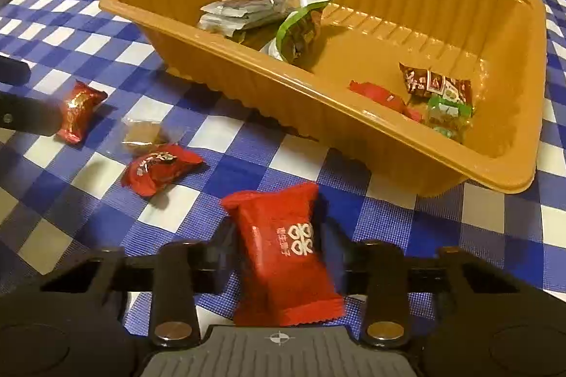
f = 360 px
**How wide does the red snack at (x=157, y=168) measure?**
About 2.0 centimeters

**I'm trying to tell which is farther from the camera, the red snack at (x=157, y=168) or the red candy packet at (x=79, y=105).**
The red candy packet

